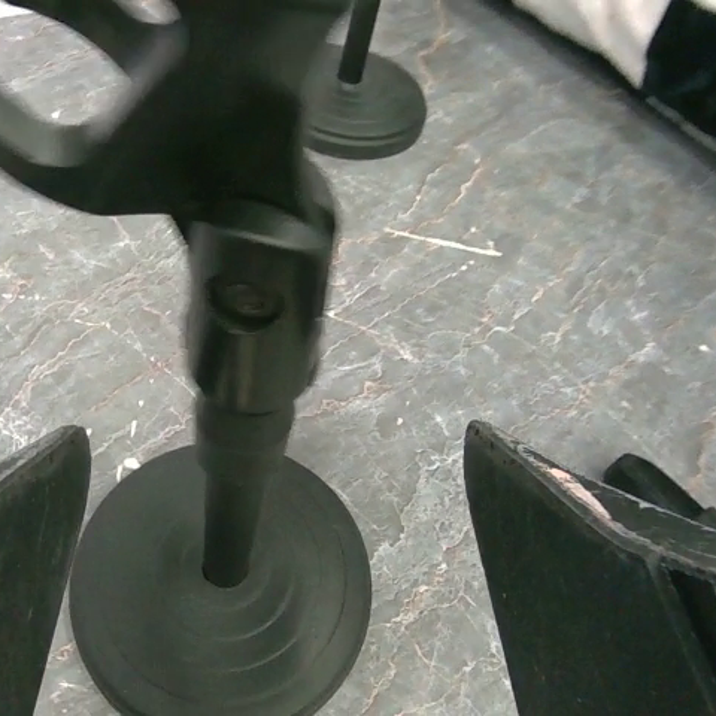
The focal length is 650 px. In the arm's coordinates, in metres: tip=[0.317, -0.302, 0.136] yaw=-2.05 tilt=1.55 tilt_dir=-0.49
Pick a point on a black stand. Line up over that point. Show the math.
Black stand: pixel (367, 105)
Spot straight below the gripper: (274, 440)
Offset right in the picture: about 0.070 m
Offset up in the picture: about 0.305 m
Picture right, in the arm's axes = (cos(yaw), sin(yaw)) = (cos(-2.05), sin(-2.05)) = (-0.461, -0.887)
Picture up, in the arm's axes = (-sin(yaw), cos(yaw)) = (0.887, -0.461)
Move = offset right * picture right + offset up * picture up = 0.070 * (-0.461, -0.887) + 0.305 * (0.887, -0.461) = (0.238, -0.203) m
Goal = tip + move = (0.317, -0.302) + (0.238, -0.203) = (0.555, -0.505) m
Length of the move = sqrt(0.238^2 + (-0.203)^2) = 0.313 m
Lined up to begin with (within 0.02 m)? 0.313 >= 0.02, so no
